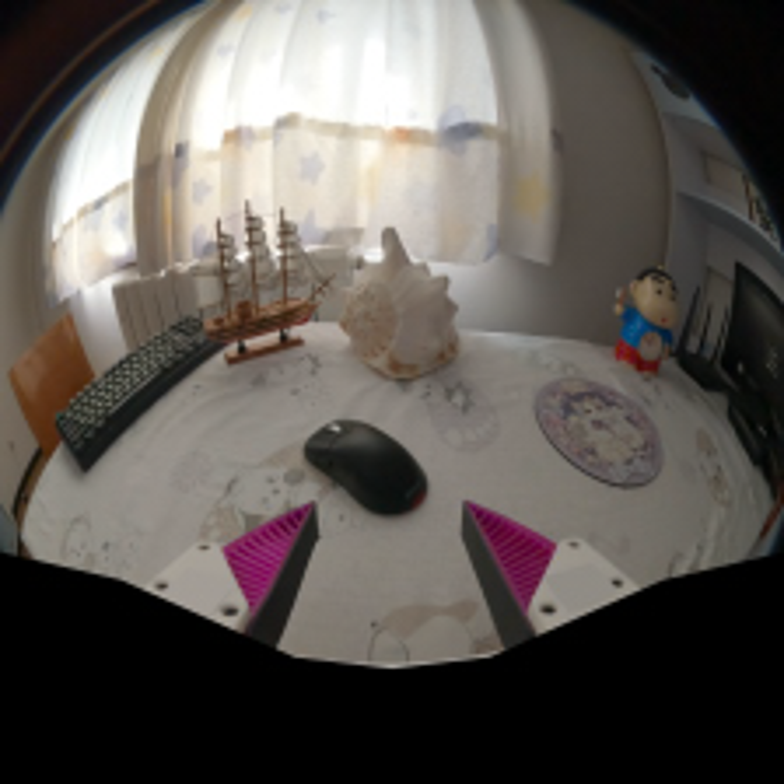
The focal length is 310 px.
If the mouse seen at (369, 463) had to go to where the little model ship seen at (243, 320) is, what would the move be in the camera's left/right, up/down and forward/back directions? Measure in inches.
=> Left 7.7 inches / up 6.5 inches / forward 5.7 inches
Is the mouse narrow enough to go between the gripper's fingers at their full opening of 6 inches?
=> Yes
